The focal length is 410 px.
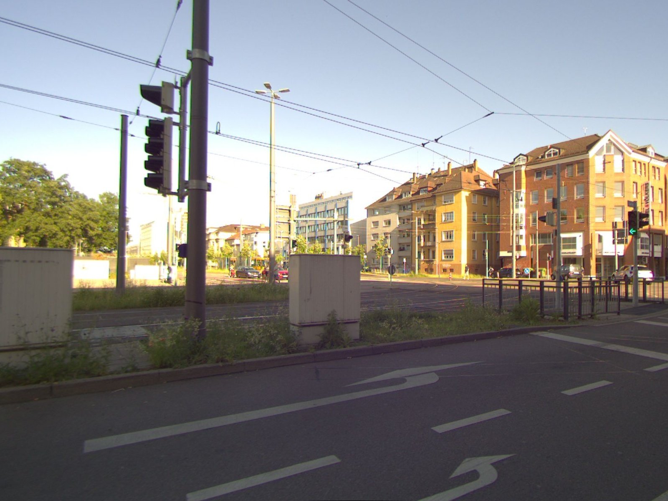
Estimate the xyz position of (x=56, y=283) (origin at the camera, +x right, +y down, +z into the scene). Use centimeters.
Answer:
(-318, 37, 493)

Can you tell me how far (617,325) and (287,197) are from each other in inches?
1108

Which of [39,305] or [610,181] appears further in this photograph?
[610,181]

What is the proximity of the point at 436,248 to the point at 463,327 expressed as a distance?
70.7m

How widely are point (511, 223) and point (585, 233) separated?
12.6 metres

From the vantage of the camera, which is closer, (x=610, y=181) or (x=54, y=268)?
(x=54, y=268)

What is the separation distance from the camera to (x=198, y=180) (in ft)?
19.5

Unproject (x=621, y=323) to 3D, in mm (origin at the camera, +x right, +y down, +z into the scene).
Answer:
(6216, 1523, 8524)

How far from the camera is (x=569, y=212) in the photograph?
188ft

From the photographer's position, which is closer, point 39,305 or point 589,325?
point 39,305

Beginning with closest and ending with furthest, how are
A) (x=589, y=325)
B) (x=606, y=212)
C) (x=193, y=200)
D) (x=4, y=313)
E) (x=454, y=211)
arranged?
(x=4, y=313) → (x=193, y=200) → (x=589, y=325) → (x=606, y=212) → (x=454, y=211)

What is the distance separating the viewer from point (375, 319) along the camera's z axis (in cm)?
859

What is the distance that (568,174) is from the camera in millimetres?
57509

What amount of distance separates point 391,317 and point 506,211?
206 feet

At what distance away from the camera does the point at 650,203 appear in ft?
189

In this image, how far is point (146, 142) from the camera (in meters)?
6.98

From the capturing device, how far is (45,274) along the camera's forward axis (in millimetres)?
4883

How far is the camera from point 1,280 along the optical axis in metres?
4.69

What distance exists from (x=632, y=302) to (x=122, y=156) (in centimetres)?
1822

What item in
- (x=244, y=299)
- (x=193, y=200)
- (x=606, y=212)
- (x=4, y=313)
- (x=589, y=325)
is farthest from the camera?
(x=606, y=212)

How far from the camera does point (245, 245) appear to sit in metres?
74.9

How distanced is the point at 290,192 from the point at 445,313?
85.4 feet

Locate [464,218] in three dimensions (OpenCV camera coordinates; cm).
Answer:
(2336, -550, 7249)
